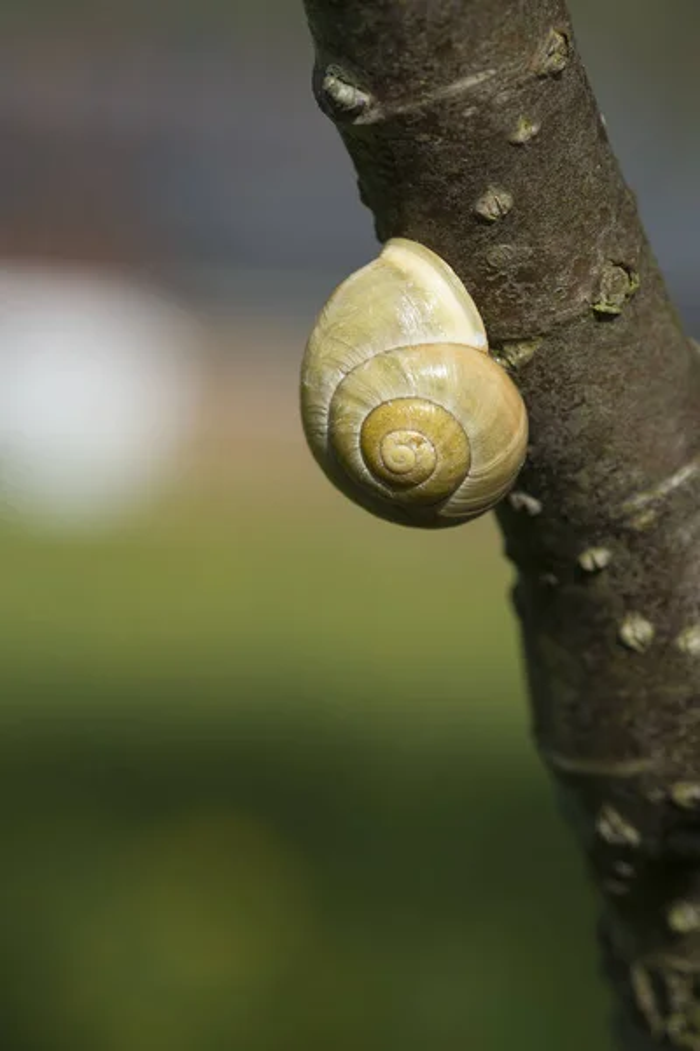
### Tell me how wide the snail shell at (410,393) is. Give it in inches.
around 0.9 inches

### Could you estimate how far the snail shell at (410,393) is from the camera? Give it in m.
around 0.173 meters

